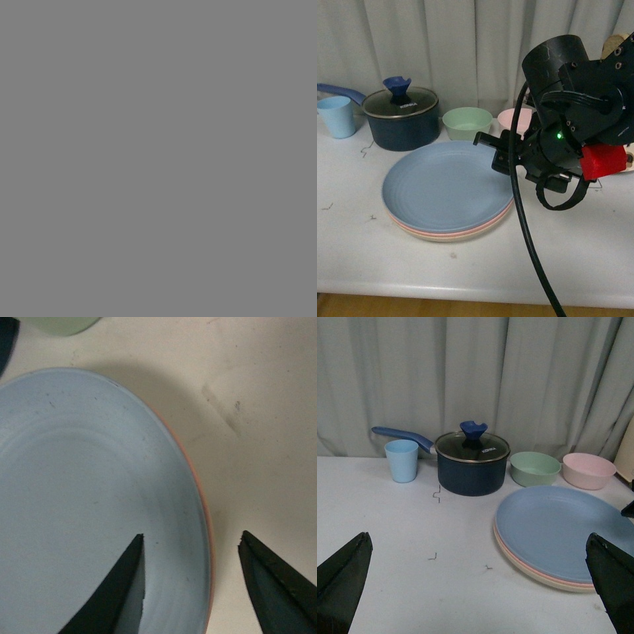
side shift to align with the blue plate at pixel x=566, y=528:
right by 20 cm
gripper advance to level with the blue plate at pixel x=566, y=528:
29 cm
